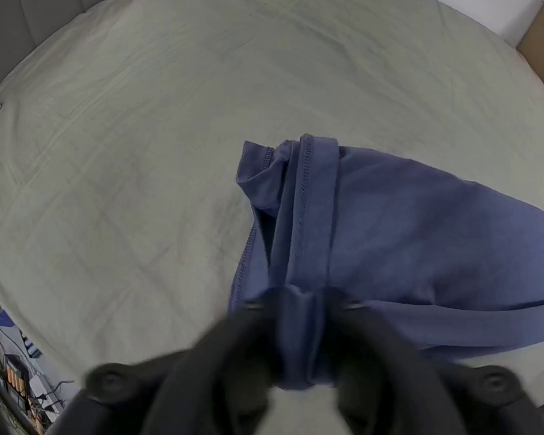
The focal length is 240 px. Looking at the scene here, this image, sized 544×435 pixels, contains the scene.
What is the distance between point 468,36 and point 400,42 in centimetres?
38.7

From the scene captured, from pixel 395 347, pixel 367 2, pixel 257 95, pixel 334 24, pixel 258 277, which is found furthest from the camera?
pixel 367 2

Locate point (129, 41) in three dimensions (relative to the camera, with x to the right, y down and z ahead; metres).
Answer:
(-0.209, -0.229, 0.233)

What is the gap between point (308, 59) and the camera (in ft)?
0.714

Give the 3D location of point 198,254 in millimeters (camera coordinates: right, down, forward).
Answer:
(-43, 22, 139)

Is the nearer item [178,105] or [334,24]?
[178,105]

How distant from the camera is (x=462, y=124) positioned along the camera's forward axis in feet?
0.645

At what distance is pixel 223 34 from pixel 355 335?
0.321 m

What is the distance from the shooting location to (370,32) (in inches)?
10.34

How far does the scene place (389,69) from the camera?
0.223 m

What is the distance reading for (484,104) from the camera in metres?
0.221

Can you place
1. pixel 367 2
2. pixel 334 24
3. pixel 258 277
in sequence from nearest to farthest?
pixel 258 277
pixel 334 24
pixel 367 2

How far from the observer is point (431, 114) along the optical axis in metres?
0.198

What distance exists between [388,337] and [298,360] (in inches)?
1.61

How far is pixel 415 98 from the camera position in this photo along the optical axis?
0.673 feet

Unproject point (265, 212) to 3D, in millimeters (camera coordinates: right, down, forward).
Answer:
(-4, -3, 143)

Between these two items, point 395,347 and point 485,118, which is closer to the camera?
point 395,347

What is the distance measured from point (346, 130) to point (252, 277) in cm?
13.6

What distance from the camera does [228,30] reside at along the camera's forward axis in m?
0.239

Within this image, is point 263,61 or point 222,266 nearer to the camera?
point 222,266

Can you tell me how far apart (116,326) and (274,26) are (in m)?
0.351

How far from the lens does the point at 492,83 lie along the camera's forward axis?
0.254 m

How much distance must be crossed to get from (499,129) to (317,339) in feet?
1.129
